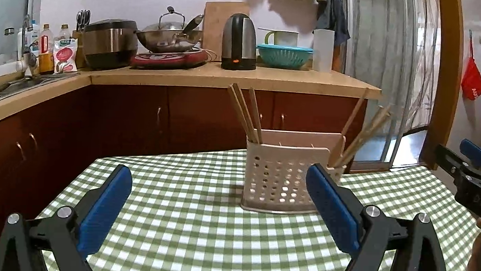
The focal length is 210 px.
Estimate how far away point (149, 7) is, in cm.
117.9
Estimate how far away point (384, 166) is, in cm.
135.8
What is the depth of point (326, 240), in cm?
27.4
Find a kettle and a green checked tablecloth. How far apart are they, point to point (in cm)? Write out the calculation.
Kettle: pixel (239, 46), depth: about 79.3 cm
Green checked tablecloth: pixel (206, 247), depth: about 27.9 cm
Offset across the image: about 45.8 cm
Depth offset = 79.3 - 27.9 = 51.4 cm
Straight-line distance = sqrt(offset across the image^2 + depth offset^2) = sqrt(45.8^2 + 51.4^2) = 68.8 cm
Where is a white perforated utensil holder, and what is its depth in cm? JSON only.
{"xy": [284, 176], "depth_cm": 32.8}
